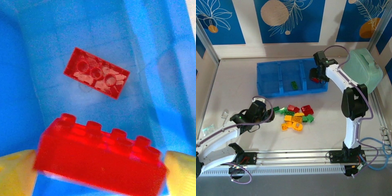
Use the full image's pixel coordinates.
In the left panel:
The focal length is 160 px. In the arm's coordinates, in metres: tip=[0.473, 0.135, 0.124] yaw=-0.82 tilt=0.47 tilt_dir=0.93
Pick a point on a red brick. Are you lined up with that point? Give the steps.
Red brick: at (100, 164)
Going straight down, the gripper lands at: (102, 158)
Offset right in the picture ≈ 0.001 m
Offset up in the picture ≈ 0.002 m
Picture right, in the arm's axes = (cos(yaw), sin(yaw)) = (cos(-0.82), sin(-0.82)) = (0.682, -0.731)
Picture up, in the arm's axes = (-sin(yaw), cos(yaw)) = (0.731, 0.682)
Move = offset right × picture right + offset up × picture up = 0.001 × (0.682, -0.731) + 0.002 × (0.731, 0.682) = (0.002, 0.001) m
New position = tip + move = (0.473, 0.135) + (0.002, 0.001) = (0.475, 0.136) m
Length of the move = √(0.002² + 0.001²) = 0.002 m
Lined up (within 0.02 m)? 0.002 < 0.02, so yes
